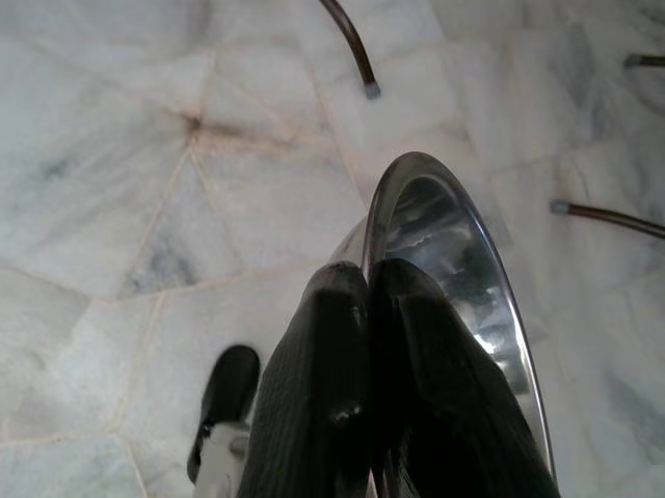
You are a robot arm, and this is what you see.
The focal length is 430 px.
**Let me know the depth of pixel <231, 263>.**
approximately 26.0 inches

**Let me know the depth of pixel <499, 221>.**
approximately 32.1 inches

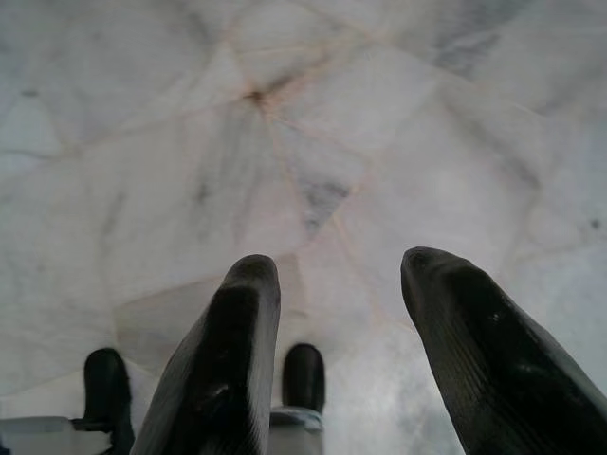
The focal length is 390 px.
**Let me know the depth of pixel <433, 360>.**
approximately 3.6 inches

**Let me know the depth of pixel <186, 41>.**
approximately 32.4 inches

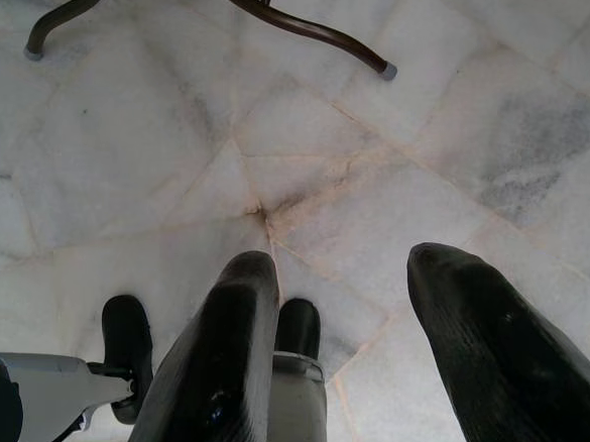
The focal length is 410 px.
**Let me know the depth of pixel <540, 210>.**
approximately 25.2 inches

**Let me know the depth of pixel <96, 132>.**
approximately 28.5 inches

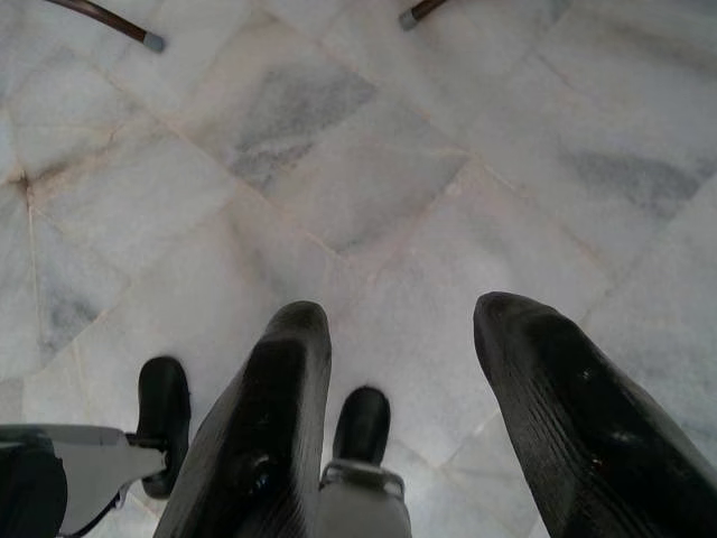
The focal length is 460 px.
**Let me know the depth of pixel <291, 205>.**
approximately 27.7 inches

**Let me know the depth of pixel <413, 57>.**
approximately 28.6 inches

